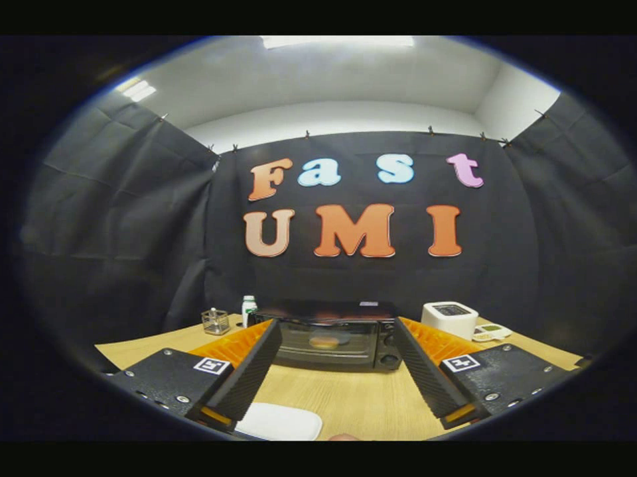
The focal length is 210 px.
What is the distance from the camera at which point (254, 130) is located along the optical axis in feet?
5.563

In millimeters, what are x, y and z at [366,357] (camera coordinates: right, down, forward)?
(90, 273, 356)

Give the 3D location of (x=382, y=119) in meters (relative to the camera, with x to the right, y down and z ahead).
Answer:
(0.524, -1.194, 1.515)

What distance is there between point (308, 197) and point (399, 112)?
147.3cm

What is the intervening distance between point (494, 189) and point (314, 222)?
33.43 inches

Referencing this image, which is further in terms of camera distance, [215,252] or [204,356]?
[215,252]

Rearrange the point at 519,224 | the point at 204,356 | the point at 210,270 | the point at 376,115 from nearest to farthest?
the point at 204,356 → the point at 519,224 → the point at 210,270 → the point at 376,115

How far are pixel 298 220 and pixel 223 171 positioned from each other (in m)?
0.602

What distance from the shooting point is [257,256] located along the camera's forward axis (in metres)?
0.938

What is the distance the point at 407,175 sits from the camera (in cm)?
82.0

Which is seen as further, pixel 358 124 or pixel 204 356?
pixel 358 124

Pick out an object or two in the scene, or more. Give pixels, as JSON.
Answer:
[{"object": "green cap", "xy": [249, 298]}, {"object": "toaster oven", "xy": [332, 338]}, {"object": "small clear container", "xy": [215, 321]}, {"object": "white boxy appliance", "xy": [450, 318]}, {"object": "small white gadget", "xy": [491, 331]}, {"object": "wooden desk", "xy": [352, 397]}]

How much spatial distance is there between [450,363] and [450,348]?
24 millimetres

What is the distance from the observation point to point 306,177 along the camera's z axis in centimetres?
93.5

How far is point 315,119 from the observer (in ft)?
5.295

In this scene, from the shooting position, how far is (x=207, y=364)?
0.068 m

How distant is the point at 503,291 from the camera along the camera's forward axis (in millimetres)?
629

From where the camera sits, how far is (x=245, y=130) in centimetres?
171.5
